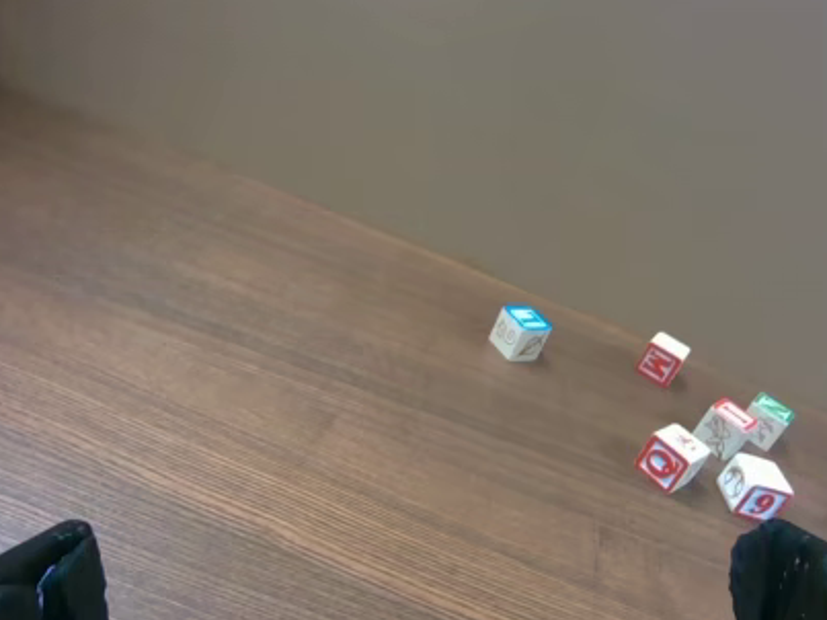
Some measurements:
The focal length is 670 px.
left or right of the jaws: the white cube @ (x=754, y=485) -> Right
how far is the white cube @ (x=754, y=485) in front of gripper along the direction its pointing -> 26.3 cm
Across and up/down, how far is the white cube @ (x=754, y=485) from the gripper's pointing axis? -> 20.5 cm right, 20.9 cm down
